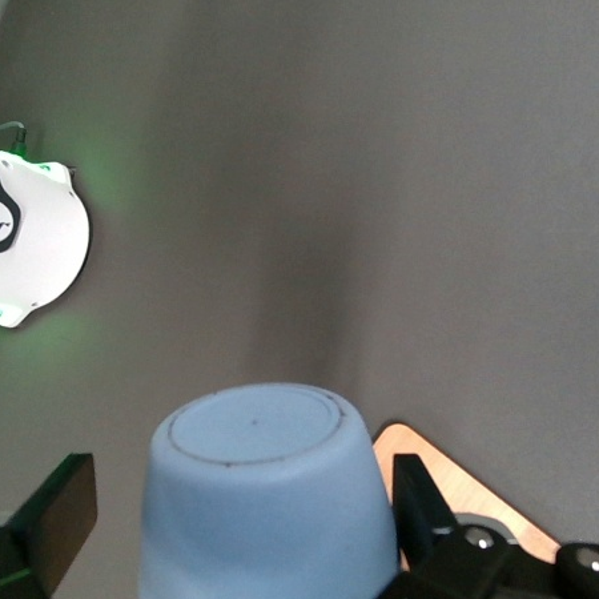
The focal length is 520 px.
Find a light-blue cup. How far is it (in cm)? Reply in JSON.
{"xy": [268, 510], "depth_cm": 12.5}
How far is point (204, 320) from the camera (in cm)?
49.0
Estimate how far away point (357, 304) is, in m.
0.448
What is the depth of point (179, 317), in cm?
49.9
